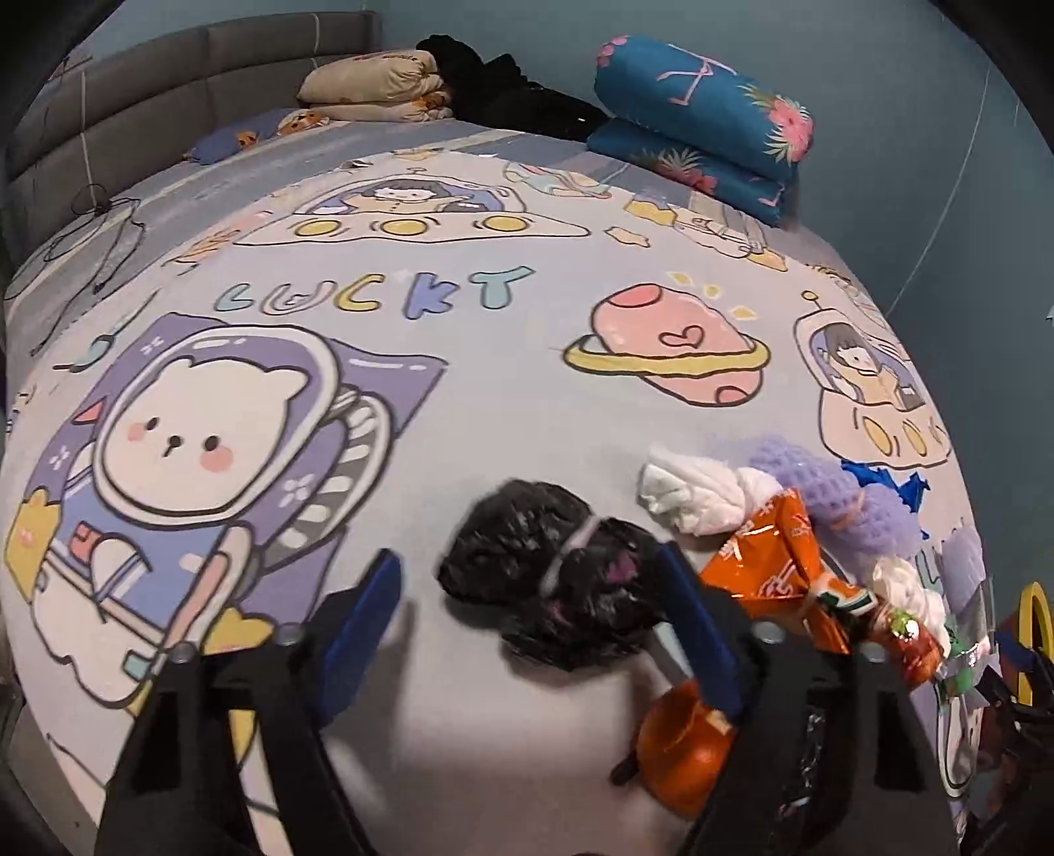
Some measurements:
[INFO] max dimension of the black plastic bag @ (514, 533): 49mm.
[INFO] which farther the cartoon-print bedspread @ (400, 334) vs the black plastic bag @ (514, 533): The cartoon-print bedspread.
